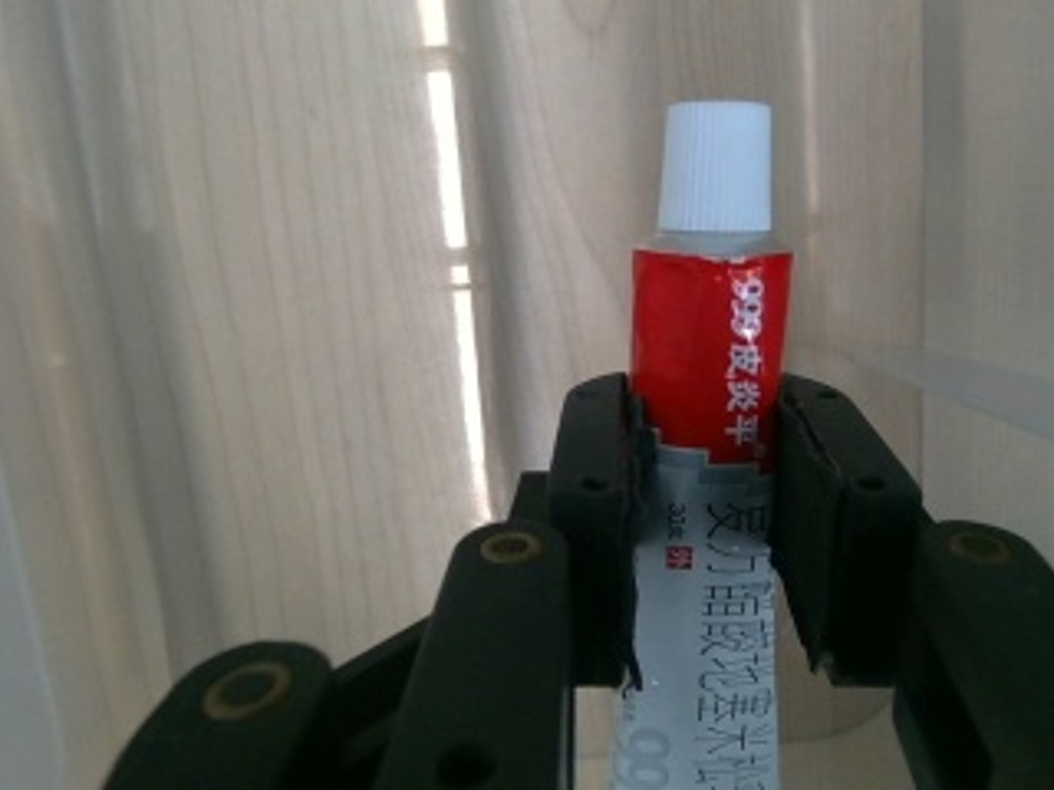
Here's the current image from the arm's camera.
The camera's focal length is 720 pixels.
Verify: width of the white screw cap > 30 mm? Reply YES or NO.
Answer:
NO
